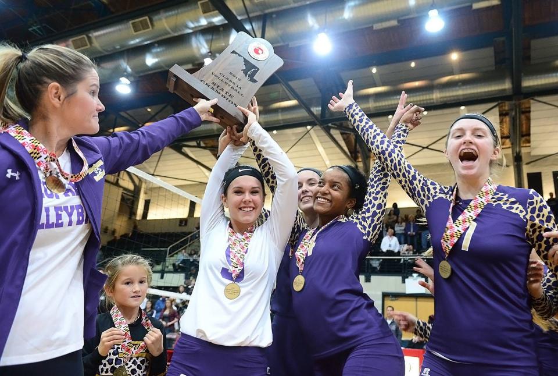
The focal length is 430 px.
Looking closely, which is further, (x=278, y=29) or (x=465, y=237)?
(x=278, y=29)

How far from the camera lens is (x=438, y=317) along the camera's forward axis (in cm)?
197

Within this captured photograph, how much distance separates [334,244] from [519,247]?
877 millimetres

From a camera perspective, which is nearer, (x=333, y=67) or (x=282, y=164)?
(x=282, y=164)

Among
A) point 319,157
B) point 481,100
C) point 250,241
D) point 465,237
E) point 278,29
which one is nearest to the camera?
point 465,237

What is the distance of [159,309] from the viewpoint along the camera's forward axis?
1205 centimetres

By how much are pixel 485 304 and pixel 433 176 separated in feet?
48.2

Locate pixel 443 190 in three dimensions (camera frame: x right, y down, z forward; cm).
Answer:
(87, 1, 227)

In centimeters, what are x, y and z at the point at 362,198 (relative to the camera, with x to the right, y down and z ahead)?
(55, 7, 278)

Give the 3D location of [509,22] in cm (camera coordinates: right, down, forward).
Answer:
(435, -311, 806)

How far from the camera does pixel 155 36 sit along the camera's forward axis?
8219mm

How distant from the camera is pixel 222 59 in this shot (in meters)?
2.70

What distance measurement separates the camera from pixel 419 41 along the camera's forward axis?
886cm

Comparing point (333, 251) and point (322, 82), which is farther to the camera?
point (322, 82)

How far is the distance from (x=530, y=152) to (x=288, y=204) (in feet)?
48.7

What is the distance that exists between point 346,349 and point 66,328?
1.24 m

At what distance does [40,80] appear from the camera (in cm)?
157

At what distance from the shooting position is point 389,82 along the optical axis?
11.5 m

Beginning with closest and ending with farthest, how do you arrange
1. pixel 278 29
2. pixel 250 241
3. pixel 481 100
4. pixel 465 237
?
pixel 465 237 → pixel 250 241 → pixel 278 29 → pixel 481 100

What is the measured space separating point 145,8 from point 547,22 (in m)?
7.59

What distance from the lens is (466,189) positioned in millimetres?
2205

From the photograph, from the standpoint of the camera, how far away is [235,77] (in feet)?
8.86

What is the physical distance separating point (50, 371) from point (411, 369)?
3431 millimetres
